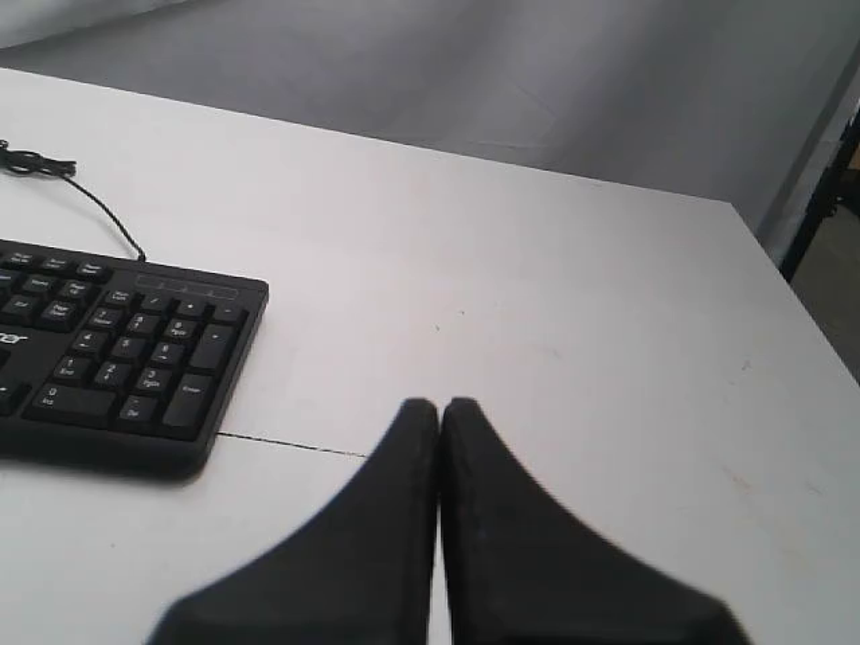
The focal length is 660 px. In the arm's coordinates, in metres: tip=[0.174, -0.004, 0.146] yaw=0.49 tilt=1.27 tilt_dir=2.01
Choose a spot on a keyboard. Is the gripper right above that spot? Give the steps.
Keyboard: pixel (114, 355)
Spot straight below the gripper: below the picture
Error right in the picture ≈ -0.129 m
Error up in the picture ≈ 0.168 m
Picture right, in the arm's axes = (cos(yaw), sin(yaw)) = (cos(0.49), sin(0.49)) = (0.882, 0.471)
Picture up, in the arm's axes = (-sin(yaw), cos(yaw)) = (-0.471, 0.882)
Move = error right · picture right + error up · picture up = -0.129 · (0.882, 0.471) + 0.168 · (-0.471, 0.882) = (-0.193, 0.087) m
Target = tip + move = (0.174, -0.004) + (-0.193, 0.087) = (-0.019, 0.083) m
Distance to move = √((-0.193)² + 0.087²) = 0.212 m
Lined up (within 0.02 m)? 0.212 ≥ 0.02, so no
